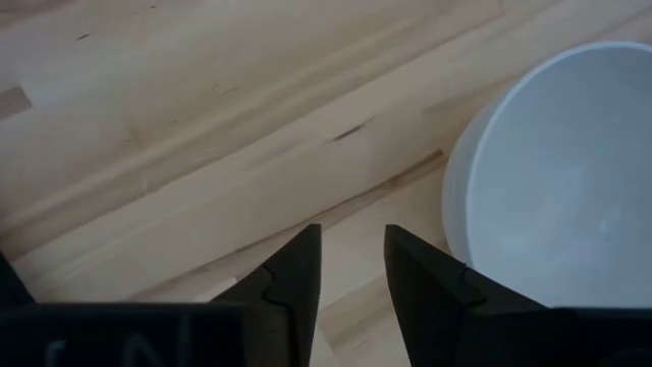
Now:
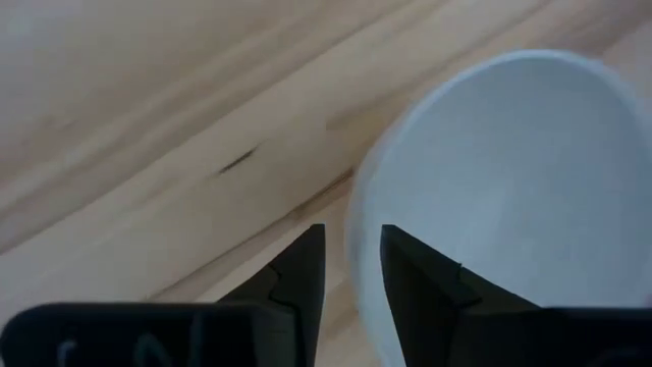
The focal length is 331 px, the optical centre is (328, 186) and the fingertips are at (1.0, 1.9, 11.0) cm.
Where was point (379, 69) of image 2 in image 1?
[474, 69]
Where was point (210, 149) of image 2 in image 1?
[327, 121]
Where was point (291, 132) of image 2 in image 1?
[394, 114]
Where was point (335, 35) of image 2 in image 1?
[439, 38]
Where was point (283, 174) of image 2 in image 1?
[384, 148]
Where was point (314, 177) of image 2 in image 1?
[409, 153]
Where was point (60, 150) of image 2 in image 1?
[219, 110]
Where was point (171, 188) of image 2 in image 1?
[293, 149]
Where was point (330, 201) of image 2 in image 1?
[426, 173]
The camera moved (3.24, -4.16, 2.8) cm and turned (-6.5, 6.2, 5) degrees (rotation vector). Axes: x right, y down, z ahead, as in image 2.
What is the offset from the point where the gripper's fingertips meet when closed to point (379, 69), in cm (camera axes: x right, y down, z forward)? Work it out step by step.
Same point in image 1: (474, 69)
Lens distortion: small
With the camera's turn undone = (474, 69) rotated by (6.5, -6.2, -5) degrees = (427, 19)
Disparity in y = 19 - 69 = -50 px
Pixels from centre = 19 - 186 = -167 px
Depth = (focal length * move down - pixels from centre * move ahead) / disparity = (331 * (-4.16) - (-167) * 2.8) / (-50) = (-1376.96 - (-467.6)) / (-50) = -909.36 / (-50) = 18.2 cm
Right of the camera = (x - centre x) * depth / focal length = (379 - 328) * 18.2 / 331 = 2.8 cm
Down from the camera = (y - centre y) * depth / focal length = (69 - 186) * 18.2 / 331 = -6.4 cm
From the fingertips = (right, down, depth) - fingertips = (2.8, -6.4, 18.2) - (1.0, 1.9, 11.0) = (1.8, -8.3, 7.2) cm
Would closing now pinch that exact spot? no
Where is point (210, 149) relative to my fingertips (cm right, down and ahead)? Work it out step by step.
Same point in image 1: (327, 121)
Lens distortion: small
With the camera's turn undone = (327, 121) rotated by (6.5, -6.2, -5) degrees = (283, 82)
Disparity in x = 283 - 210 = 73 px
Pixels from centre = 283 - 328 = -45 px
Depth = (focal length * move right - pixels from centre * move ahead) / disparity = (331 * 3.24 - (-45) * 2.8) / 73 = (1072.44 - (-126)) / 73 = 1198.44 / 73 = 16.4 cm
Right of the camera = (x - centre x) * depth / focal length = (210 - 328) * 16.4 / 331 = -5.8 cm
Down from the camera = (y - centre y) * depth / focal length = (149 - 186) * 16.4 / 331 = -1.8 cm
From the fingertips = (right, down, depth) - fingertips = (-5.8, -1.8, 16.4) - (1.0, 1.9, 11.0) = (-6.8, -3.7, 5.4) cm
Would closing now pinch that exact spot? no
